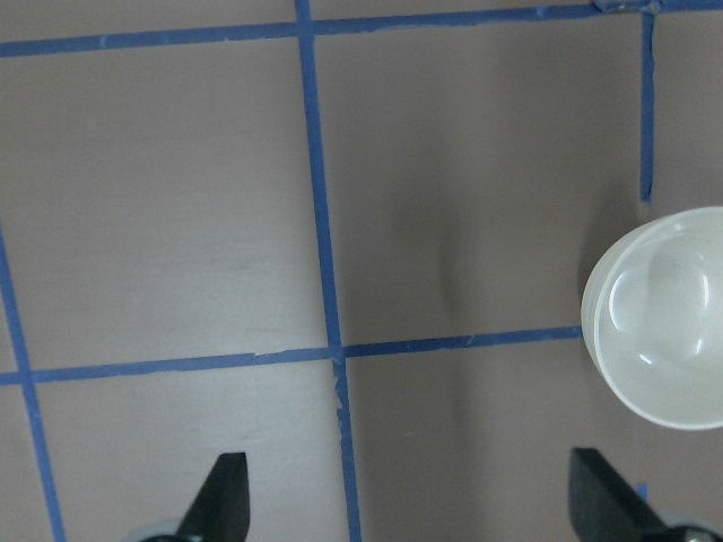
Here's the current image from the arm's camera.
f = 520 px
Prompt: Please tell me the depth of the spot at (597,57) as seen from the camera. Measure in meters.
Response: 0.376 meters.

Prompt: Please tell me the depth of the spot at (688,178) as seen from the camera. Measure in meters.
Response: 0.394 meters.

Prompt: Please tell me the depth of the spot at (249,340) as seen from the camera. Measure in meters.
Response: 0.402 meters.

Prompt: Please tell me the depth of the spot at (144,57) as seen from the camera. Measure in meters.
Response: 0.366 meters.

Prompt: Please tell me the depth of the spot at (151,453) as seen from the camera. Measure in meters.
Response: 0.415 meters.

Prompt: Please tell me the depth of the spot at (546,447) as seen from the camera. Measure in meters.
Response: 0.425 meters.

